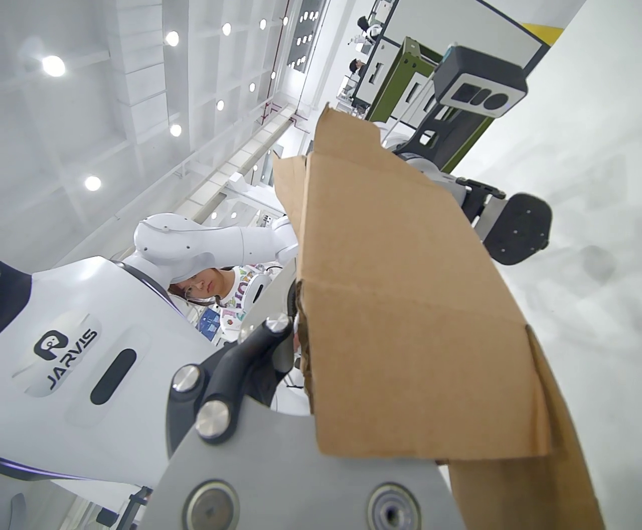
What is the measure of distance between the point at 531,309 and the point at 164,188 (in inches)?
215.73

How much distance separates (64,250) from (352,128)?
17.476 ft

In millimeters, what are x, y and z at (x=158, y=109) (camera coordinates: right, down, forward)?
(-2837, -2419, 4066)

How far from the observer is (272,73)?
5.616 m

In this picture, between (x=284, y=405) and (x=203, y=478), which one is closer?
(x=203, y=478)

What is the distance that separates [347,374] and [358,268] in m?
0.033

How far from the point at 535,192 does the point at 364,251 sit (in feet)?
1.039

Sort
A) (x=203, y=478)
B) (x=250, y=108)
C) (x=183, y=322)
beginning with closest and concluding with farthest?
(x=203, y=478), (x=183, y=322), (x=250, y=108)

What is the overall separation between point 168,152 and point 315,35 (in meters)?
3.837

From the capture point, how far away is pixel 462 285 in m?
0.087

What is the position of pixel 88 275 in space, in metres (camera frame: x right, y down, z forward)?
(-0.340, 0.043, 0.329)

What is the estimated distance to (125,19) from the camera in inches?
114.58

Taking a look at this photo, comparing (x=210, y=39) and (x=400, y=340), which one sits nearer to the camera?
(x=400, y=340)

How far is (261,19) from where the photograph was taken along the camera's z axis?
4464 millimetres

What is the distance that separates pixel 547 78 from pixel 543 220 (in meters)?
0.290

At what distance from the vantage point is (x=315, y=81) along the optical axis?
208.90 inches

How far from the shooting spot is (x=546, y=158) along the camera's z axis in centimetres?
27.2

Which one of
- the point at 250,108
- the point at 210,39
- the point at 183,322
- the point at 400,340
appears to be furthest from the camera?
the point at 250,108

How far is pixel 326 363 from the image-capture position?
6.1 cm

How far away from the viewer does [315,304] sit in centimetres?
6.8

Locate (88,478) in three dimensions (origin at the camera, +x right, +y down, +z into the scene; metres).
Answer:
(-0.288, 0.292, 0.246)

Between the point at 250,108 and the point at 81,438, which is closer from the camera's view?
the point at 81,438

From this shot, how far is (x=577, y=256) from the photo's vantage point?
0.671 feet
